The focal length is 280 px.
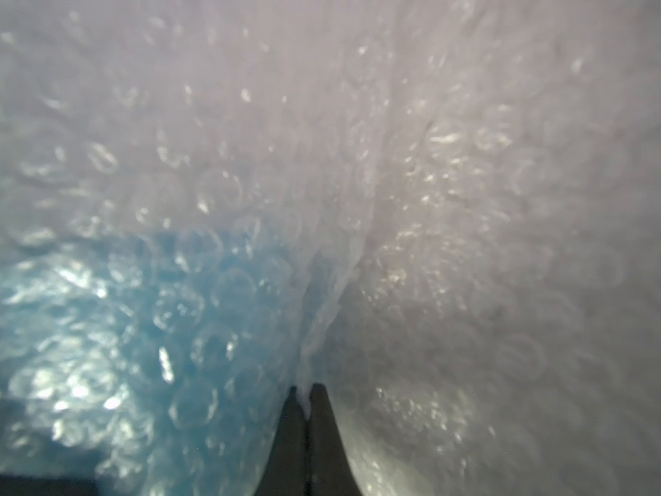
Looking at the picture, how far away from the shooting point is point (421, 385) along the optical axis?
8.6 centimetres

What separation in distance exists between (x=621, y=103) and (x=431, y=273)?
0.159ft

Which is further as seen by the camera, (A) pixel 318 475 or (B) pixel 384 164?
(B) pixel 384 164

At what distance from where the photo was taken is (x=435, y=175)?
7.8 cm

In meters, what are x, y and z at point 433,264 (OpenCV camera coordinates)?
(0.028, 0.004, 0.081)

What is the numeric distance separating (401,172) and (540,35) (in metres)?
0.038

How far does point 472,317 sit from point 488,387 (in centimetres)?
1.7

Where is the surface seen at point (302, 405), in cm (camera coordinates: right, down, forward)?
(-0.9, 4.3, 8.2)

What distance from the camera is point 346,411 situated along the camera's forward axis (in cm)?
10.3

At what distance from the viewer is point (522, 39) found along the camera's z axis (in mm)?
66

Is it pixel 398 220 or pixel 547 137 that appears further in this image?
pixel 398 220

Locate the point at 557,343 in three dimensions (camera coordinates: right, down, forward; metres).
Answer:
(0.050, 0.020, 0.067)

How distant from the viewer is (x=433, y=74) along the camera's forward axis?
2.96 inches

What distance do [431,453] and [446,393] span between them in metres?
0.019

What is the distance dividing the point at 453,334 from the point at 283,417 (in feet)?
0.171

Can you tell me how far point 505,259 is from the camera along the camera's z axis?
7.1 cm

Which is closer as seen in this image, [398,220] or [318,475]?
[318,475]

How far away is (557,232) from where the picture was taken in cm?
6.5

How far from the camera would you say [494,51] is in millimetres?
69

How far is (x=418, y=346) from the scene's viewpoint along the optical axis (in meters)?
0.086

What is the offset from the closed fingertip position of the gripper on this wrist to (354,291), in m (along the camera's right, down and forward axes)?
(0.017, -0.035, 0.001)

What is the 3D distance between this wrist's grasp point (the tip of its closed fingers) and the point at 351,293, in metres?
0.038

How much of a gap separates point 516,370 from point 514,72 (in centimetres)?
6.5
